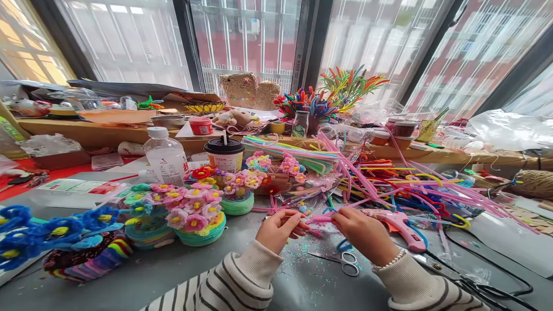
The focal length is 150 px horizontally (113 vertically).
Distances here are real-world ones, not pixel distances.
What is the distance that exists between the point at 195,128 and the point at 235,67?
86.7 centimetres

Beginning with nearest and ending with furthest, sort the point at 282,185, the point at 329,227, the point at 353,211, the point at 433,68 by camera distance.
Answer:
the point at 353,211, the point at 329,227, the point at 282,185, the point at 433,68

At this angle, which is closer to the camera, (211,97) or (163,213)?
(163,213)

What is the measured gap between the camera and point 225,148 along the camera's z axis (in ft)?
1.130

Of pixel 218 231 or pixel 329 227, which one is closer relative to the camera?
pixel 218 231

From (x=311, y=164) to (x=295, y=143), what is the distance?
0.135m

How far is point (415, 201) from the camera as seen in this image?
1.292 ft

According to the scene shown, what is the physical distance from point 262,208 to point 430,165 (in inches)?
29.53

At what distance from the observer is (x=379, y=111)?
2.251 feet

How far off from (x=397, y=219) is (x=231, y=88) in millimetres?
1198

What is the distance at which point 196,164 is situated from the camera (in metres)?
0.454

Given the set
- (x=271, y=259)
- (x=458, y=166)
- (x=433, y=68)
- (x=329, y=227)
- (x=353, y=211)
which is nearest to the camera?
(x=271, y=259)

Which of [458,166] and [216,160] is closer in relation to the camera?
[216,160]

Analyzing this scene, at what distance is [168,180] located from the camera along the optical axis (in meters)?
0.347

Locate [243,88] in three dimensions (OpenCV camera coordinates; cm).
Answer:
(-21.3, -58.1, 103.9)

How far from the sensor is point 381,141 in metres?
0.532

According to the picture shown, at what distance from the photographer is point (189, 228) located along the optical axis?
235mm

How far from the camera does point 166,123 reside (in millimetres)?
586

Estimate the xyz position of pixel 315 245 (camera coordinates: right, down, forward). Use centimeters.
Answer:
(7.6, 23.0, 27.8)

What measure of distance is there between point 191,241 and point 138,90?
1.044 meters

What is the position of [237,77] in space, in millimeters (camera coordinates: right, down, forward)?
(-239, -649, 1004)

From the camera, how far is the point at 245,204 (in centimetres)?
33.1

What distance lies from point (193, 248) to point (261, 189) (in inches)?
7.98
